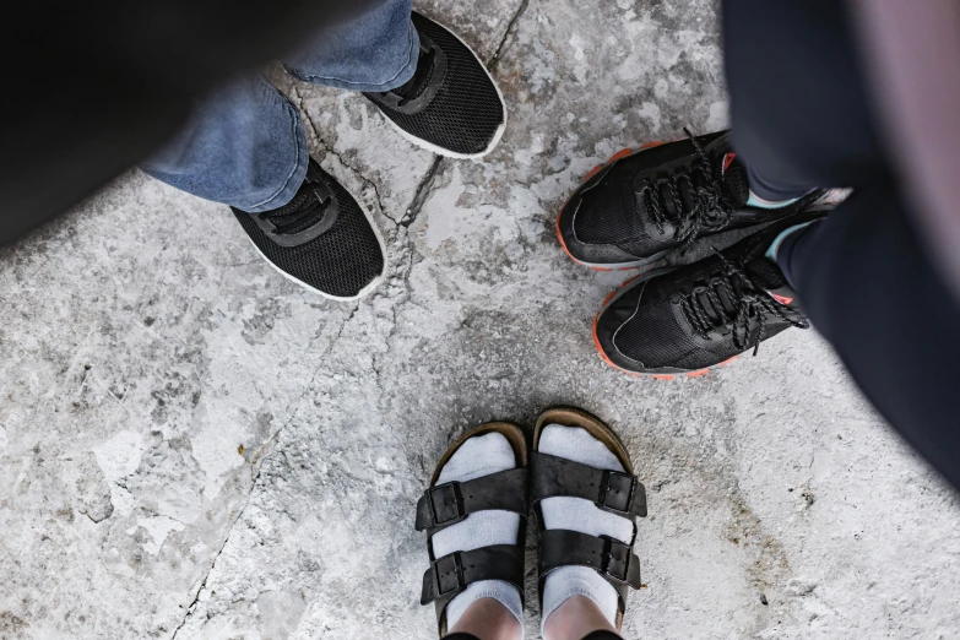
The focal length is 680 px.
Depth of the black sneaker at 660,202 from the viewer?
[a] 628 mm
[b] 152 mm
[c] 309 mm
[a]
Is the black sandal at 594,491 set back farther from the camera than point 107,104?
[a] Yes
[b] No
[a]
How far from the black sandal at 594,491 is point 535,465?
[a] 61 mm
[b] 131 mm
[a]
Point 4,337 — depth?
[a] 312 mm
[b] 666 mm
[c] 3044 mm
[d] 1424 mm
[b]
